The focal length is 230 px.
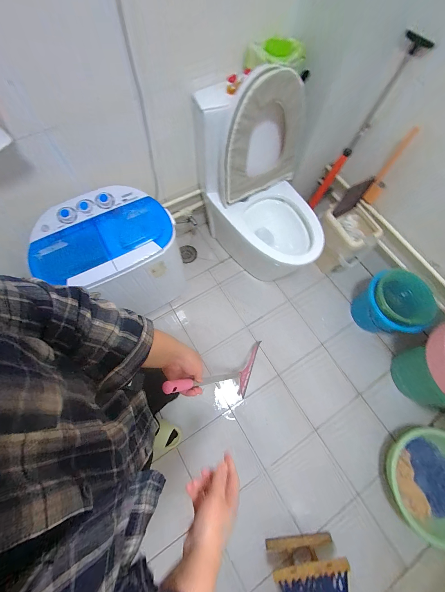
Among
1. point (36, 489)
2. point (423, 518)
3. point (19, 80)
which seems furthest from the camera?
point (423, 518)

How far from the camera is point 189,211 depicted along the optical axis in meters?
1.30

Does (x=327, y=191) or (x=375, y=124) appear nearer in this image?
(x=375, y=124)

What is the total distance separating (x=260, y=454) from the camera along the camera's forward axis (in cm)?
116.4

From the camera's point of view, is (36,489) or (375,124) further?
(375,124)

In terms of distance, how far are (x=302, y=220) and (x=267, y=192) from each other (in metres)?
0.23

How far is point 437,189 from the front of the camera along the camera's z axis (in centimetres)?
114.6

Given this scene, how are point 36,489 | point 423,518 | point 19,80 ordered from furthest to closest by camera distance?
1. point 423,518
2. point 19,80
3. point 36,489

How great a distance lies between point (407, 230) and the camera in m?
1.29

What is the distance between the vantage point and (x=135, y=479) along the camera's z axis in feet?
0.97

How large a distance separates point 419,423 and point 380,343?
0.42m

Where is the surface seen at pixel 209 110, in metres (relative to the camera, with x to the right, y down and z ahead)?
(-0.048, -0.676, 0.844)

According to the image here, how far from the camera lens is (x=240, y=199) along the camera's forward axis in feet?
3.68

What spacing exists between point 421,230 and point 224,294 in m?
1.12

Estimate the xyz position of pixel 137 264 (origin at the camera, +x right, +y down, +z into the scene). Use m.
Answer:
(-0.309, -0.115, 0.843)

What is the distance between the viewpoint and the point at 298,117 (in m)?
0.94

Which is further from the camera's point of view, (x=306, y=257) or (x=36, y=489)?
(x=306, y=257)

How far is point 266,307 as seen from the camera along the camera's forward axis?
139.9 cm

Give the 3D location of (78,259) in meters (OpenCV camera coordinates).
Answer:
(-0.524, -0.132, 0.846)

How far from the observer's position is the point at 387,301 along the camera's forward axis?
1.28 meters

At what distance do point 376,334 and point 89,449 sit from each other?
155.1cm

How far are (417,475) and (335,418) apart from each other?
452 millimetres

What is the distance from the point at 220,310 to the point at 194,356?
3.079 ft
